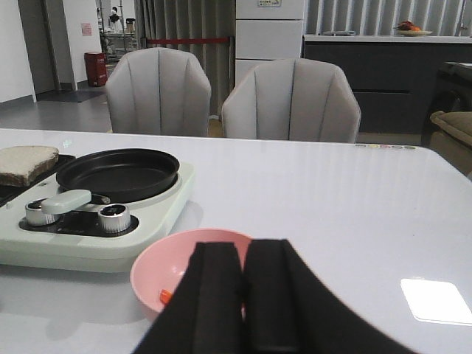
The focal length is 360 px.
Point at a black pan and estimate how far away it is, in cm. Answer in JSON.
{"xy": [125, 175], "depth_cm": 55.3}
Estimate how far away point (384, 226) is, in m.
0.529
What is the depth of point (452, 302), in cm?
38.3
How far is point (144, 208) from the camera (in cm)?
44.5
